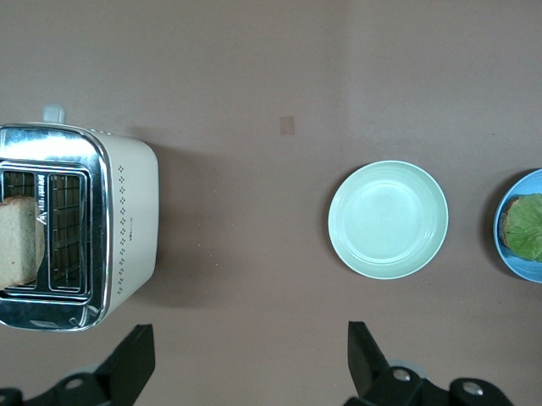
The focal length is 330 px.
Tell me how far into the scene the bread slice seen at x=21, y=232 sits, measured from the camera. Roughly 37.4 cm.
Tell me how far into the scene the toaster seen at x=91, y=179 sits, measured from the camera. Roughly 36.9 cm.
For alignment with the bread slice seen at x=21, y=232, how much vertical motion in the tool frame does the gripper need? I'd say 1.4 cm up.
Does the end effector have to travel left to line up with the bread slice seen at x=21, y=232? Yes
Exercise: find the lateral displacement from the fingertips to the toaster seen at x=91, y=179. About 19.7 cm left.
